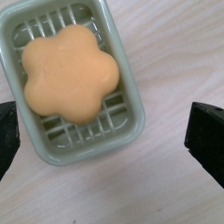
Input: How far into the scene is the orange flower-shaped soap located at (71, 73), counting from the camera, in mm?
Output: 132 millimeters
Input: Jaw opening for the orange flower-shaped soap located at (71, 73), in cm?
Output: 6.5 centimeters
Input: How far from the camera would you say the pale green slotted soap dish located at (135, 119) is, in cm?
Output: 14.8 centimeters
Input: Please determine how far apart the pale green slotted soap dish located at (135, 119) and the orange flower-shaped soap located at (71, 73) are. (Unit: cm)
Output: 5.7 centimeters
